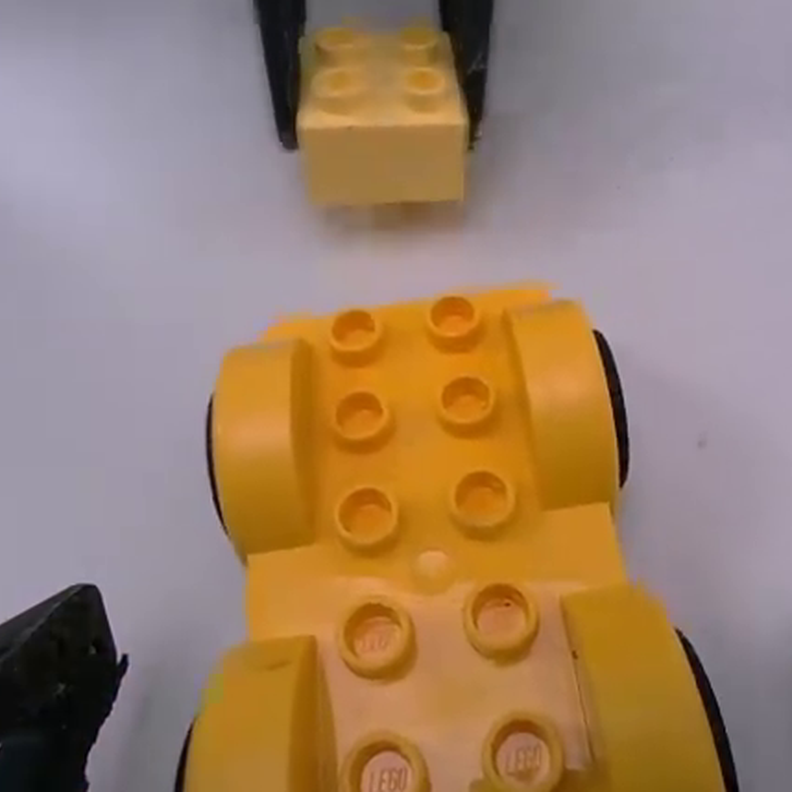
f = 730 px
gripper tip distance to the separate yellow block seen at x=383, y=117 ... 9.4 cm.
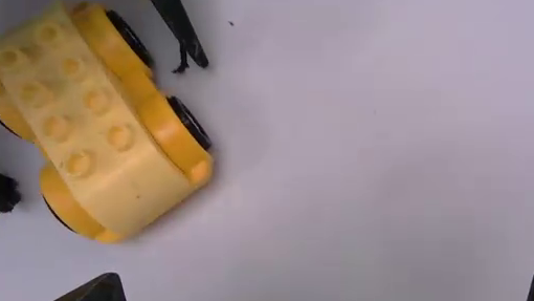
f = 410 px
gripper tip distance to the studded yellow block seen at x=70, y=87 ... 11.9 cm.
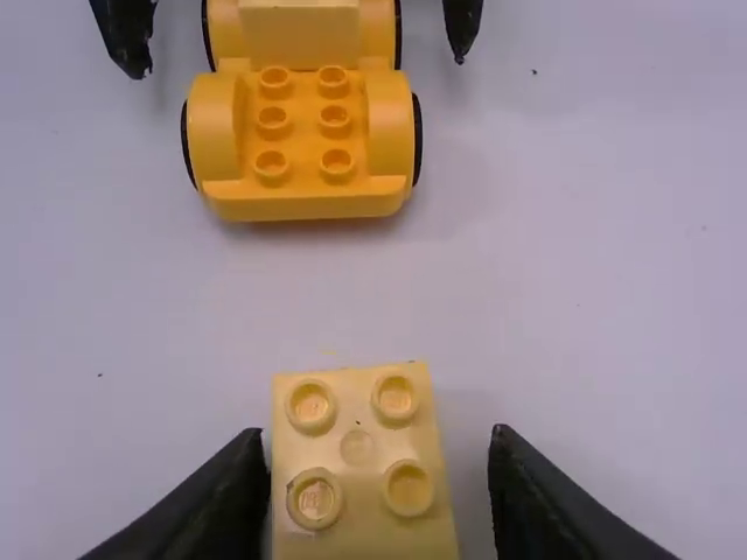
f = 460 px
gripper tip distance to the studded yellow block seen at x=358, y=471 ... 1.5 cm.
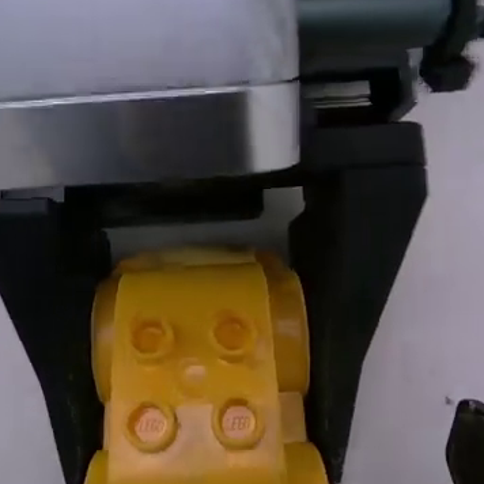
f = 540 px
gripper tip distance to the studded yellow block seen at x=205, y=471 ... 1.0 cm.
